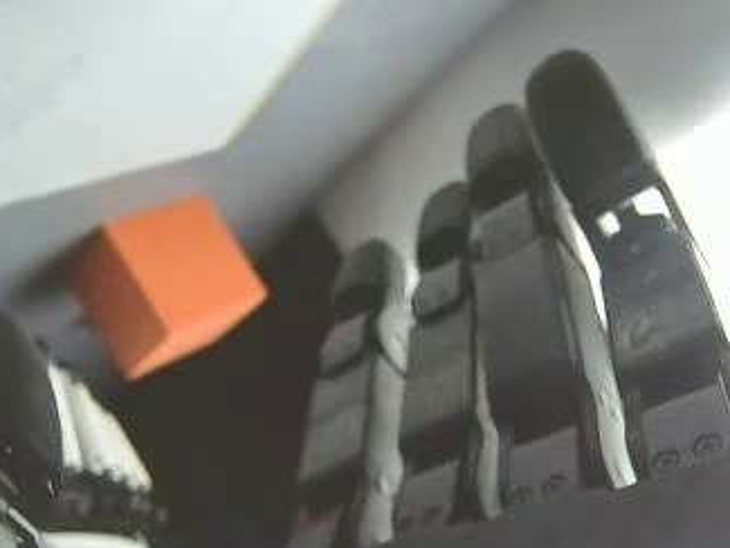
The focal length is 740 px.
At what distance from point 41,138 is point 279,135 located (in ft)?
0.447

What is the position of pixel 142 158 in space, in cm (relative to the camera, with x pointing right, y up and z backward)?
(-8.0, 4.1, -28.3)

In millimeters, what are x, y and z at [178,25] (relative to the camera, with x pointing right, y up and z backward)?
(-49, 65, -214)

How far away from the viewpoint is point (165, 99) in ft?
0.821

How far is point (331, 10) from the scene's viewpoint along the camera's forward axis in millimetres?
263

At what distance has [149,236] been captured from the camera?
1.088 feet

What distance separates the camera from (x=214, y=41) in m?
0.234

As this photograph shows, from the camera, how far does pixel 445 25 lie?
13.68 inches

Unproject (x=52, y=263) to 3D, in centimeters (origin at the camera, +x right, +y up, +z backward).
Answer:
(-13.4, 0.3, -32.7)

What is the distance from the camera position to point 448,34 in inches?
14.16

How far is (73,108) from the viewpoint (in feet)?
0.728

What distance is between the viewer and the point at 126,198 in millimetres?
308

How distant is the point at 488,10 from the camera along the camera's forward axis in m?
0.359
